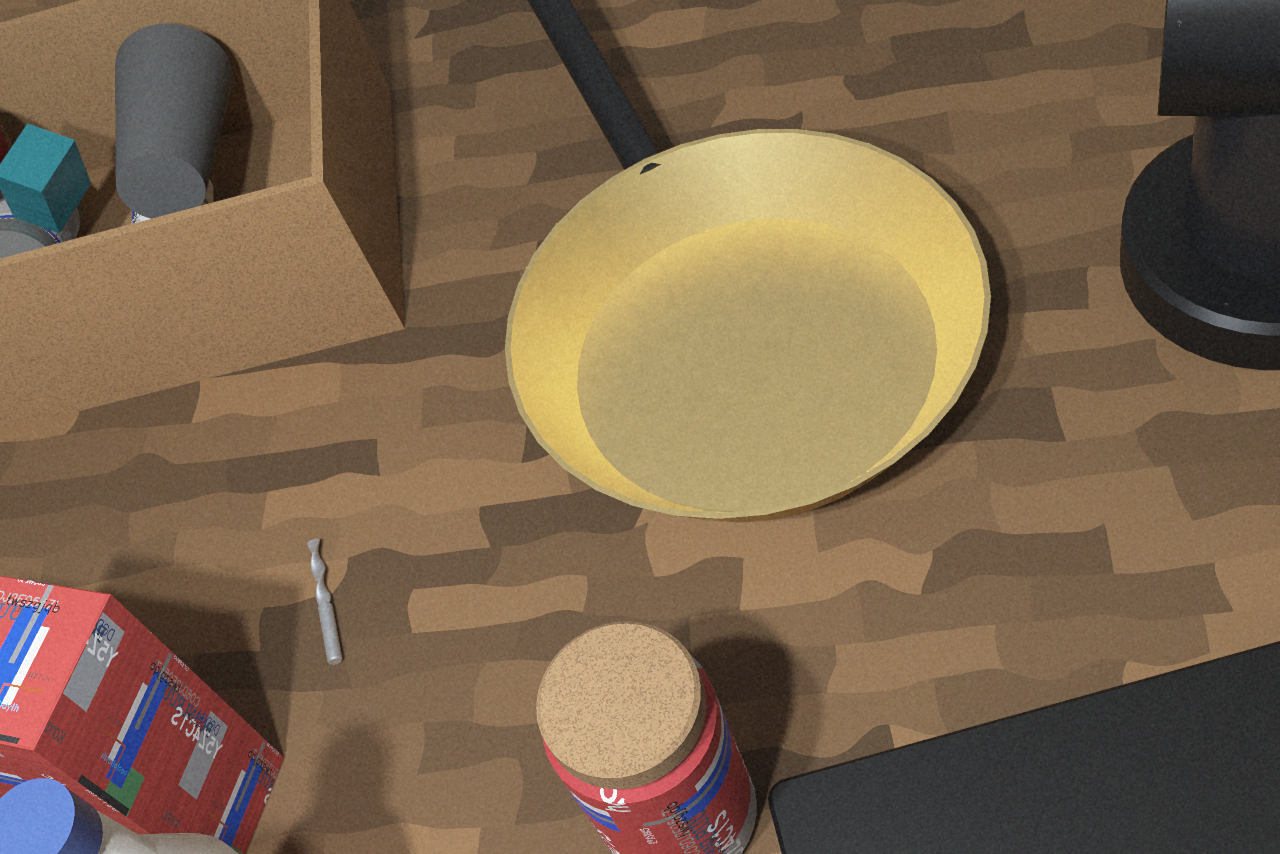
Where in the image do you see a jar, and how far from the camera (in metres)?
(645, 744), 0.541 metres

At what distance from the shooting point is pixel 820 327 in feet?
2.561

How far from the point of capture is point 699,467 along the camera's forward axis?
74.8cm

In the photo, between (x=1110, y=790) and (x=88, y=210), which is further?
(x=88, y=210)

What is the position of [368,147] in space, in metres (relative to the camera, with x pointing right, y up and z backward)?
(-0.154, 0.159, -0.865)

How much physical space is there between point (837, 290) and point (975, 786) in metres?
0.278

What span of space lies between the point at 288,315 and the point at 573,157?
19.3 cm

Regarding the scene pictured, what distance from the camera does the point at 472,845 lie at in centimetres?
66.8

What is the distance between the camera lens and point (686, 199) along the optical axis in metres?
0.826

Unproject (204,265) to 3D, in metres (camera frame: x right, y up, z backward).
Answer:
(-0.225, 0.083, -0.785)

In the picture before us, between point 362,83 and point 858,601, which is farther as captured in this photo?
point 362,83

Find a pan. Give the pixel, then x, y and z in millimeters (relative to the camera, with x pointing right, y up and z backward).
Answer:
[741, 313], at (53, 59, -797)

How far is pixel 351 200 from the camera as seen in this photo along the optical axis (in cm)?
79.7

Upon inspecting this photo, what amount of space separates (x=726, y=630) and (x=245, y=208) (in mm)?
316

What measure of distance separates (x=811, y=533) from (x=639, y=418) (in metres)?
0.112

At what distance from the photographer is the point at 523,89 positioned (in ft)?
3.070

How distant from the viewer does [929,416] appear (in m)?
0.707

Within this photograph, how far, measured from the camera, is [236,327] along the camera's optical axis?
826 mm

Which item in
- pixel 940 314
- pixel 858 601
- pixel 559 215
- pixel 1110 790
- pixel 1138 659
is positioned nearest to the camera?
pixel 1110 790
